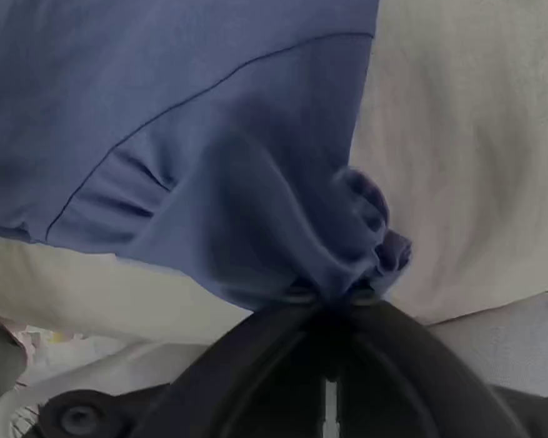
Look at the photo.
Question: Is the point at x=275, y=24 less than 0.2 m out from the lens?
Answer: yes

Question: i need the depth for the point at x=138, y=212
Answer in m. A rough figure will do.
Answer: 0.15 m

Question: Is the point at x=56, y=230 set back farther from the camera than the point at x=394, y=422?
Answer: yes

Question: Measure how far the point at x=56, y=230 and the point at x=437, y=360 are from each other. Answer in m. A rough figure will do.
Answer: 0.17 m

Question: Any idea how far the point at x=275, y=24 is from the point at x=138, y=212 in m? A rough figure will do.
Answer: 0.10 m

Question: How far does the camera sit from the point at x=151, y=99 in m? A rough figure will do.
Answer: 0.14 m

